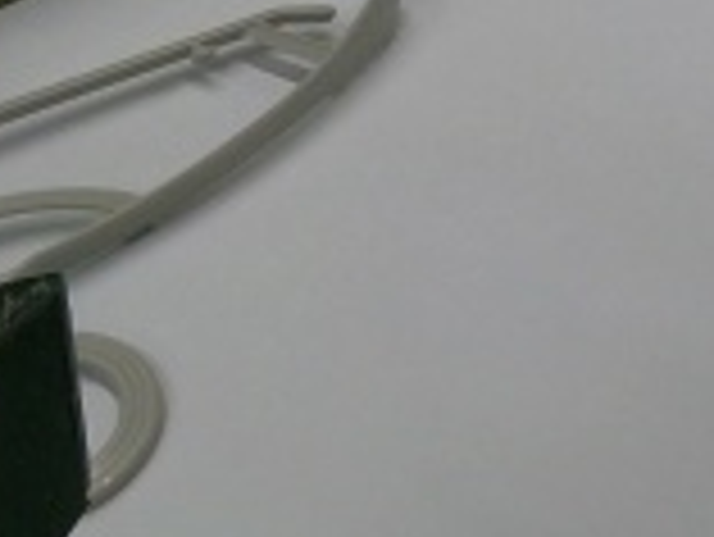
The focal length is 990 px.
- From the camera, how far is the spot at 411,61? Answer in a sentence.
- The spot at 411,61 has a depth from the camera of 400 mm.
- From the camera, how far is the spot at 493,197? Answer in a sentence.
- The spot at 493,197 has a depth from the camera of 329 mm.
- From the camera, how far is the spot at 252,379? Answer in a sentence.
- The spot at 252,379 has a depth from the camera of 283 mm.
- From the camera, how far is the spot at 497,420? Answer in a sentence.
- The spot at 497,420 has a depth from the camera of 261 mm.
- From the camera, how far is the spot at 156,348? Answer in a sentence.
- The spot at 156,348 has a depth from the camera of 299 mm.
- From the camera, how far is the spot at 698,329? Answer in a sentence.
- The spot at 698,329 has a depth from the camera of 274 mm.
